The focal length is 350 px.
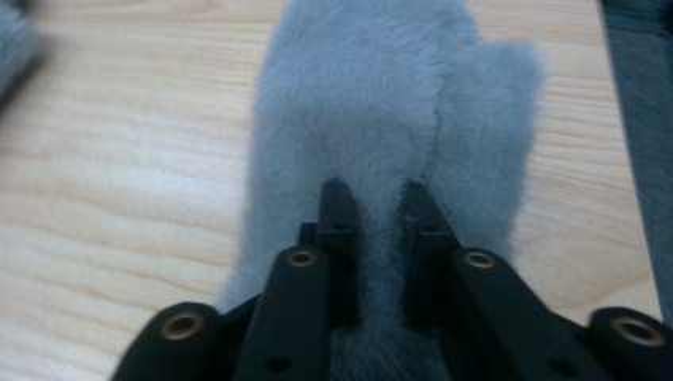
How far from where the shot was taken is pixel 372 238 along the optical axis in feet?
0.316

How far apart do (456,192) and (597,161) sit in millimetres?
75

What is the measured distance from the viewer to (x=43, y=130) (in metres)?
0.141

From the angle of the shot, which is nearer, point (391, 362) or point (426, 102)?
point (391, 362)

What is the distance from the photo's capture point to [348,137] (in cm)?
11.8

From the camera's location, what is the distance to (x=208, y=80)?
153 millimetres

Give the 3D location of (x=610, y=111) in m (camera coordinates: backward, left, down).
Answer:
(-0.148, -0.119, -0.034)

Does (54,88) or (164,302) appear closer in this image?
(164,302)

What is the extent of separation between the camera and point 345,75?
134 millimetres

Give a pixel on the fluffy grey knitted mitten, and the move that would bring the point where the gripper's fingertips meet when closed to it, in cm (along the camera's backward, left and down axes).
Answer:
[381, 119], offset (-0.8, -0.7, -3.3)

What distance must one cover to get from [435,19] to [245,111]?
0.092m

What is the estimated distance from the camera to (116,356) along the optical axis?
108mm

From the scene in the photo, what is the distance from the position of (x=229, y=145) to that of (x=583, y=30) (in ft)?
0.580

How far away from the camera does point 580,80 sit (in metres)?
0.155

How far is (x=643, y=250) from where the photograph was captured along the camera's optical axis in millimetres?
123

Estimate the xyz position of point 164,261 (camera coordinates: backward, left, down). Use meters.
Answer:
(-0.121, 0.060, 0.025)

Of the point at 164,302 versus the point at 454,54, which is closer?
the point at 164,302
